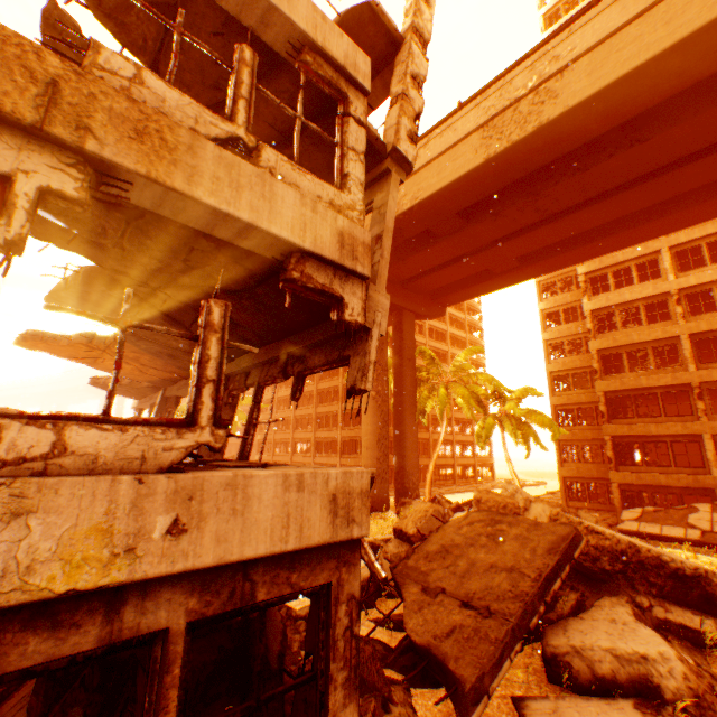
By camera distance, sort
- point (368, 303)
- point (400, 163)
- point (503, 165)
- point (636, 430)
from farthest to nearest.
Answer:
point (636, 430) > point (503, 165) > point (400, 163) > point (368, 303)

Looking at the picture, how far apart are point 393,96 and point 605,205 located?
15318 mm

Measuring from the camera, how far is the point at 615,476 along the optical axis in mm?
23422

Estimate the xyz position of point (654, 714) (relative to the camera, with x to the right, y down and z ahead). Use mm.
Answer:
(3710, 4453, 4488)

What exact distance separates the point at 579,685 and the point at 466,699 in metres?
2.33

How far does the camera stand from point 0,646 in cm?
204

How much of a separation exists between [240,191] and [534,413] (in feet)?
70.9

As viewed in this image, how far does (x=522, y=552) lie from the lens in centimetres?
613

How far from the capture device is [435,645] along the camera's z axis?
477 cm

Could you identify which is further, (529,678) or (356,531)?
(529,678)

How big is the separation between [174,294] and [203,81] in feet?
10.4

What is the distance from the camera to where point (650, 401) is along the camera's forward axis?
3116 centimetres

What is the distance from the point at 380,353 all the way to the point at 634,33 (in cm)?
1715

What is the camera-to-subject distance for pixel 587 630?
5.61 meters

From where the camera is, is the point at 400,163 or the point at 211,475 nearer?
the point at 211,475

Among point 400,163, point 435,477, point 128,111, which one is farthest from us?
point 435,477

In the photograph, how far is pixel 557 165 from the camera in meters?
15.8

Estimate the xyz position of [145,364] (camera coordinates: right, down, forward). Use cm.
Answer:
(-591, 17, 993)

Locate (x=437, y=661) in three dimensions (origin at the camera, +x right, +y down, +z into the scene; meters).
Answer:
(1.03, 3.95, 4.67)

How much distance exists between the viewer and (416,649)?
514 cm

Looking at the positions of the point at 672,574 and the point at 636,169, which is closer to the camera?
the point at 672,574

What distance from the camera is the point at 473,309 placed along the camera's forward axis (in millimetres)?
57312

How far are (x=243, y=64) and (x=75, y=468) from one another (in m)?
4.32
